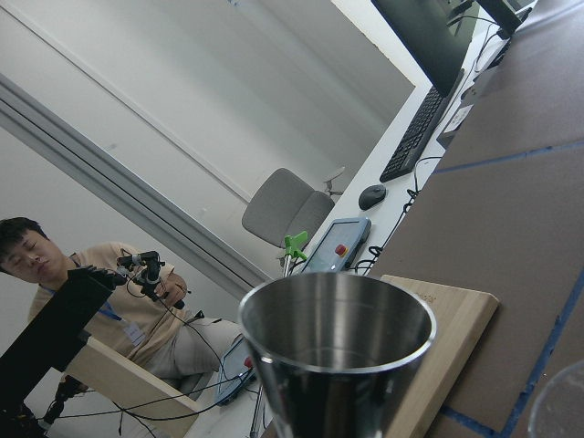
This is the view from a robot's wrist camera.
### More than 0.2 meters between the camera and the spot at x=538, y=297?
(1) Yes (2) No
(1) Yes

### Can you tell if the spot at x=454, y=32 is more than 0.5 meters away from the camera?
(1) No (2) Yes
(2) Yes

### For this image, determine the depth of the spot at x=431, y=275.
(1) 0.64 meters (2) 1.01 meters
(1) 0.64 meters

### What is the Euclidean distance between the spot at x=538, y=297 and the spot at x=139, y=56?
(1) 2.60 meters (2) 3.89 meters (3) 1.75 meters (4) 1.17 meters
(1) 2.60 meters

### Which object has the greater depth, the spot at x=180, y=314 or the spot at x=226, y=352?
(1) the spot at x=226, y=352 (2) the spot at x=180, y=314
(2) the spot at x=180, y=314

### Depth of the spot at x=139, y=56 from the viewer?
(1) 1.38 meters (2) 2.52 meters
(2) 2.52 meters

